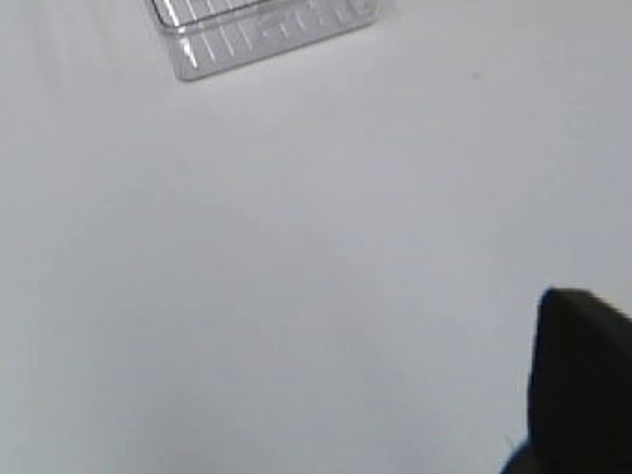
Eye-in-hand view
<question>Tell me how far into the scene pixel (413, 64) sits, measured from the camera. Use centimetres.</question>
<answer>50.3 cm</answer>
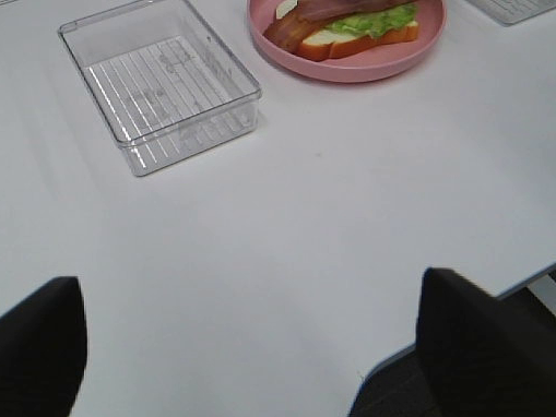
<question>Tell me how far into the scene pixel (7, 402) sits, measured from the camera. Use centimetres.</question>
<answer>8.5 cm</answer>
